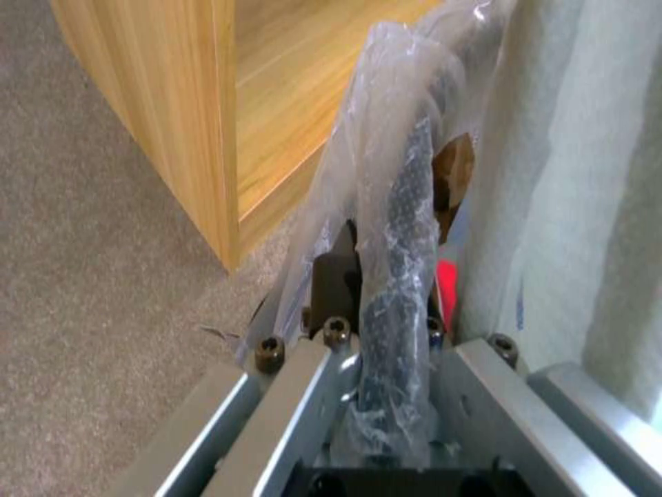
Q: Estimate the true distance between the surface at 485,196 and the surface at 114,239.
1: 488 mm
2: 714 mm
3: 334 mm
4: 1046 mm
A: 1
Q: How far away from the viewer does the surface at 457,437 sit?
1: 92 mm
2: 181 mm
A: 1
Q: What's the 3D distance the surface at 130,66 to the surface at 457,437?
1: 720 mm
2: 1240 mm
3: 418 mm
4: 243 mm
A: 3
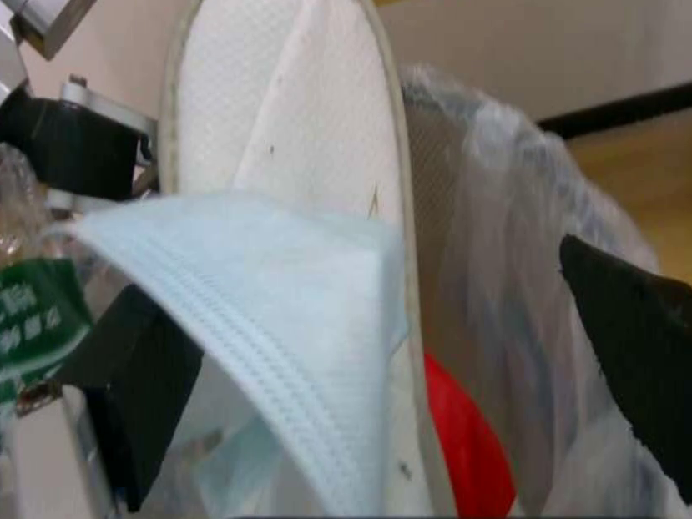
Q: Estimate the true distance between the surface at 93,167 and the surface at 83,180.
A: 6 mm
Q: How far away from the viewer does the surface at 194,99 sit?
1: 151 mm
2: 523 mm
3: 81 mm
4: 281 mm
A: 1
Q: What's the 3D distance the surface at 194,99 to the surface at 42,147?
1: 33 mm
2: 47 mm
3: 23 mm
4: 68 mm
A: 4
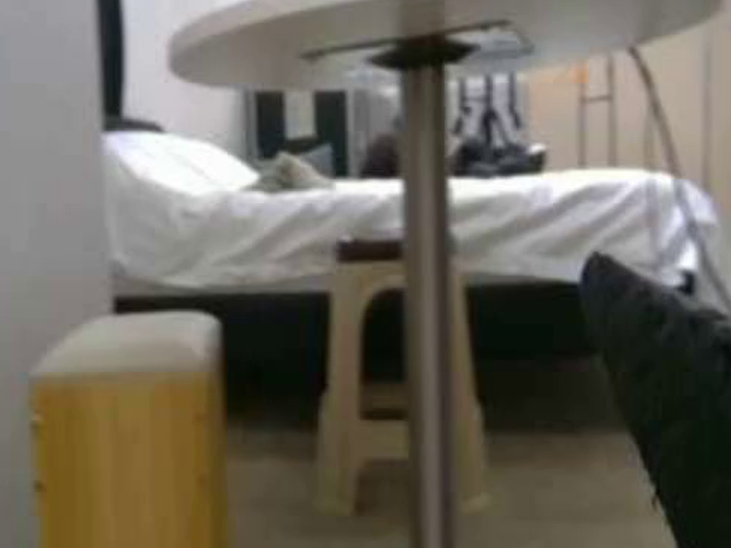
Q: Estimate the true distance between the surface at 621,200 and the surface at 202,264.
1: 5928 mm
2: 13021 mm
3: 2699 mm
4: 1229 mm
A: 4
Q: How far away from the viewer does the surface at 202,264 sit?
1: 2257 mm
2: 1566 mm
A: 1
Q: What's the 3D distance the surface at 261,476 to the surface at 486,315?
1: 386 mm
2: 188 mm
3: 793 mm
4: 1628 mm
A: 3
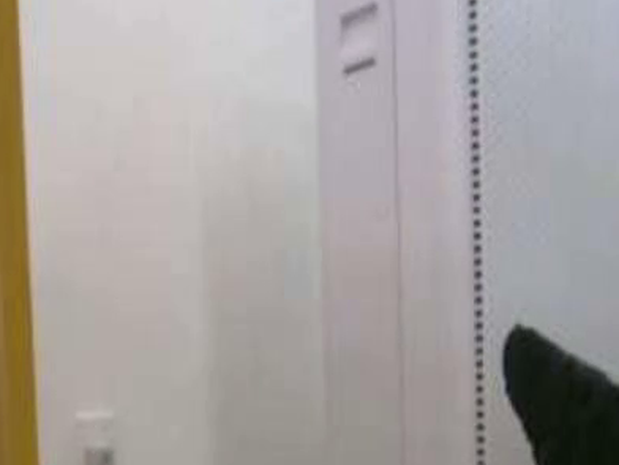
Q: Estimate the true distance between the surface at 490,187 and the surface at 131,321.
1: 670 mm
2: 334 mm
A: 1
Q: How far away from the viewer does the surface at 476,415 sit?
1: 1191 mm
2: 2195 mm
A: 1
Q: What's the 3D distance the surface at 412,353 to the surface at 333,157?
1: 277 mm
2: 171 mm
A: 1
